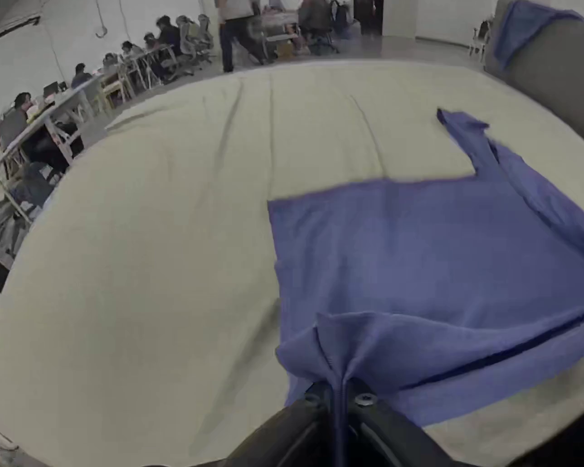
Looking at the spot at column 181, row 82 and the spot at column 229, row 327, the camera sits closer to the spot at column 229, row 327.
Looking at the spot at column 273, row 46 and the spot at column 520, row 289, the camera sits closer to the spot at column 520, row 289.
Looking at the spot at column 244, row 358 and the spot at column 464, row 205, the camera sits closer to the spot at column 244, row 358.
In the real scene, the spot at column 105, row 259 and the spot at column 273, row 46 are separated by 152.4 in, point to point.
